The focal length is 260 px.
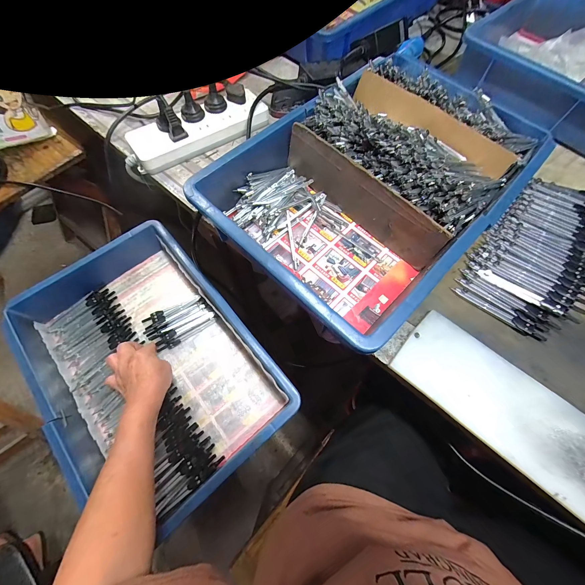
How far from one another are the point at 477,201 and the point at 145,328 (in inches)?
21.47

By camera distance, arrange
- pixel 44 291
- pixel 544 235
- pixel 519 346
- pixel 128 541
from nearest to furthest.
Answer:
pixel 128 541 < pixel 519 346 < pixel 544 235 < pixel 44 291

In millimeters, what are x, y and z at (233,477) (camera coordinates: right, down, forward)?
(-176, 553, 785)

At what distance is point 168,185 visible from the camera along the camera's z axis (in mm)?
405

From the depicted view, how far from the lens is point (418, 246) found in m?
0.326

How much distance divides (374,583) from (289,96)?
644 millimetres

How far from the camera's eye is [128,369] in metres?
0.380

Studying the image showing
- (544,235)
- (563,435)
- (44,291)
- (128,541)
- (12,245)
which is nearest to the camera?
(128,541)

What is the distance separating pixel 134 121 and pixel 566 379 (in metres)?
0.728

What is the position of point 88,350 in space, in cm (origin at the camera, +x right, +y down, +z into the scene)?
(-35.4, 10.1, 45.7)

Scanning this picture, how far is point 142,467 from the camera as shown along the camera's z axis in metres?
0.289

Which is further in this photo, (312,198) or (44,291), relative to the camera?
(44,291)

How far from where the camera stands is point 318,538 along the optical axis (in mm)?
268

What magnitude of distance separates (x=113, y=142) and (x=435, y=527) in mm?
685

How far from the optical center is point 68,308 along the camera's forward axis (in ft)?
1.600

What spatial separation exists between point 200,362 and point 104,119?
45.2 cm

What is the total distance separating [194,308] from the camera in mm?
498

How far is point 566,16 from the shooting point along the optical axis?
0.478 meters

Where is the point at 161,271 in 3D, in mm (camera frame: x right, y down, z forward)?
(-263, -43, 529)

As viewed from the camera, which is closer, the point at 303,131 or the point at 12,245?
the point at 303,131

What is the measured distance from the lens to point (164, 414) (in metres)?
0.402

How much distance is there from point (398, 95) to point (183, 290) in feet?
1.584

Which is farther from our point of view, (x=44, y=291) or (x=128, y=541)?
(x=44, y=291)
